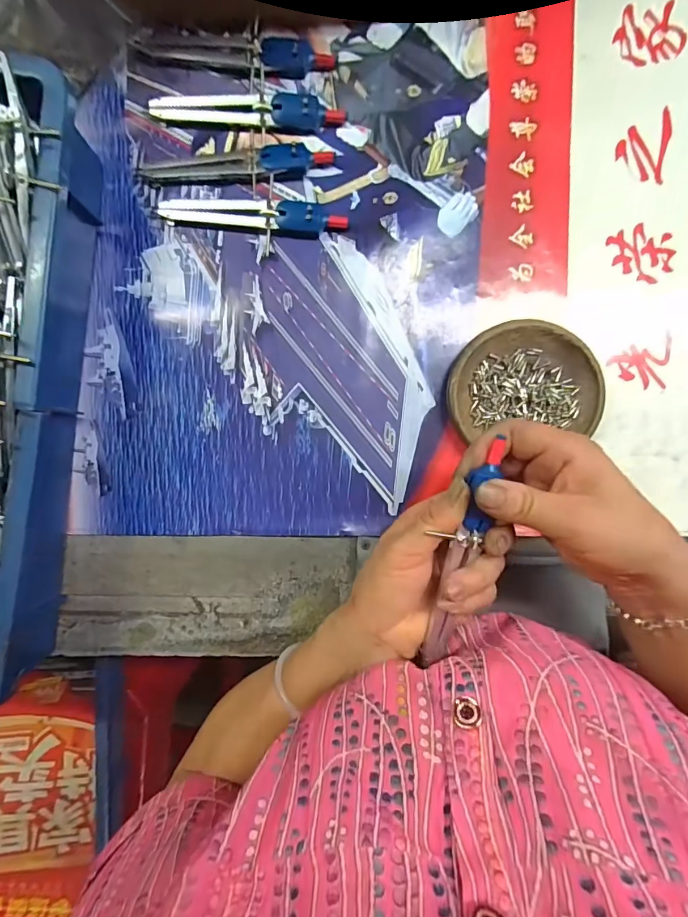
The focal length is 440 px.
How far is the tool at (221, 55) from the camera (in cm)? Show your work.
Edge pixels: (131, 49), (337, 61)
Real size across the line of sight ≈ 15.6 cm
Size in pixels = √((337 - 131)² + (61 - 49)²) = 206 px
Depth = focal length × real size / size in pixels = 440 × 15.6 / 206 = 33.3 cm
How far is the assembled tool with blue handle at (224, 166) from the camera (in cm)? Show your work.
Edge pixels: (137, 174), (335, 157)
Real size across the line of sight ≈ 15.2 cm
Size in pixels = √((335 - 137)² + (174 - 157)²) = 199 px
Depth = focal length × real size / size in pixels = 440 × 15.2 / 199 = 33.6 cm
